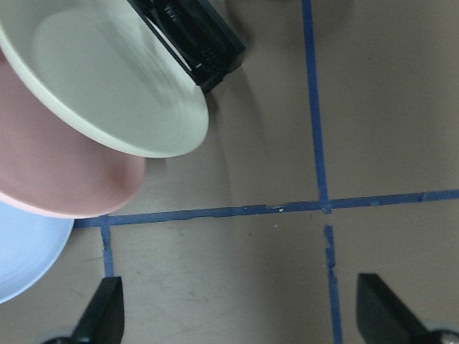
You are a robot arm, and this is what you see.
[request] my fingertips and the plate at x=82, y=50: how far apart?
(A) 49.0 centimetres
(B) 24.1 centimetres
[reply] B
